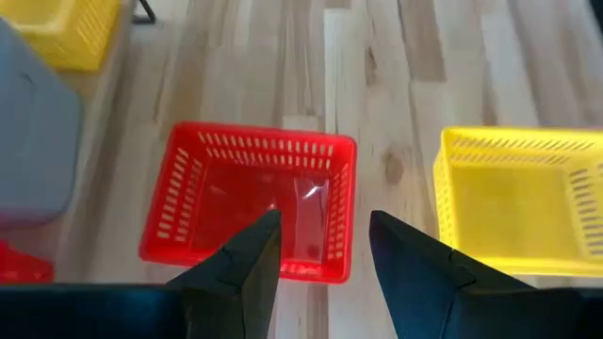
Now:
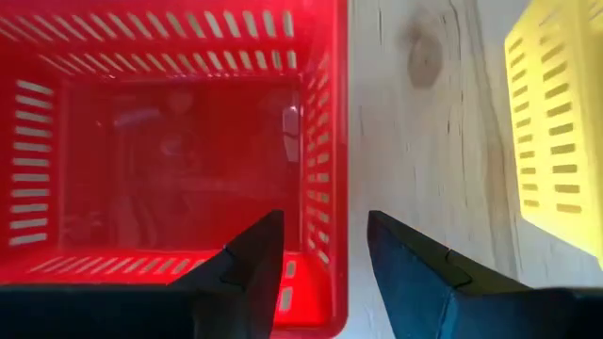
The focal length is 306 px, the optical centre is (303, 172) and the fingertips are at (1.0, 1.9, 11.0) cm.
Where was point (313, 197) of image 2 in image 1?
[334, 228]
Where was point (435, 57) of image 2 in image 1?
[400, 169]
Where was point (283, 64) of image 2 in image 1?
[322, 165]
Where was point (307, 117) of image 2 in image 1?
[333, 191]
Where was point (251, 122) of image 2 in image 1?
[303, 190]
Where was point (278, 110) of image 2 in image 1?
[317, 186]
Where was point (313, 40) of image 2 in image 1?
[340, 157]
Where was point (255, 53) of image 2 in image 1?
[311, 159]
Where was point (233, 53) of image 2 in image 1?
[300, 157]
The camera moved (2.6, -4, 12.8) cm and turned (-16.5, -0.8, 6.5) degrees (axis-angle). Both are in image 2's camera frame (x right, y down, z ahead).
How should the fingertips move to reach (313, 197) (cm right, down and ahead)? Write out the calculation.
In image 1: (334, 228)
Lens distortion: small
Corrected for the turn = (334, 228) rotated by (16.5, 0.8, -6.5) degrees = (339, 135)
Parallax in y = 135 - 197 = -62 px
Pixels from centre = 135 - 172 = -37 px
Depth = (focal length · move down - pixels from centre · move ahead) / parallax = (306 · (-4) - (-37) · 12.8) / (-62) = (-1224 - (-473.6)) / (-62) = -750.4 / (-62) = 12.1 cm
Right of the camera = (x - centre x) · depth / focal length = (313 - 303) · 12.1 / 306 = 0.4 cm
Down from the camera = (y - centre y) · depth / focal length = (197 - 172) · 12.1 / 306 = 1.0 cm
Offset = (right, down, depth) - fingertips = (0.4, 1.0, 12.1) - (1.0, 1.9, 11.0) = (-0.6, -0.9, 1.1) cm
Would the fingertips close on that exact spot? maybe
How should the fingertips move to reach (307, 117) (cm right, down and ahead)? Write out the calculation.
In image 1: (333, 191)
Lens distortion: small
Corrected for the turn = (333, 191) rotated by (16.5, 0.8, -6.5) degrees = (335, 98)
Parallax in x = 335 - 307 = 28 px
Pixels from centre = 335 - 303 = 32 px
Depth = (focal length · move right - pixels from centre · move ahead) / parallax = (306 · 2.6 - 32 · 12.8) / 28 = (795.6 - 409.6) / 28 = 386 / 28 = 13.8 cm
Right of the camera = (x - centre x) · depth / focal length = (307 - 303) · 13.8 / 306 = 0.2 cm
Down from the camera = (y - centre y) · depth / focal length = (117 - 172) · 13.8 / 306 = -2.5 cm
Offset = (right, down, depth) - fingertips = (0.2, -2.5, 13.8) - (1.0, 1.9, 11.0) = (-0.8, -4.4, 2.8) cm
Would the fingertips close on that exact spot? no
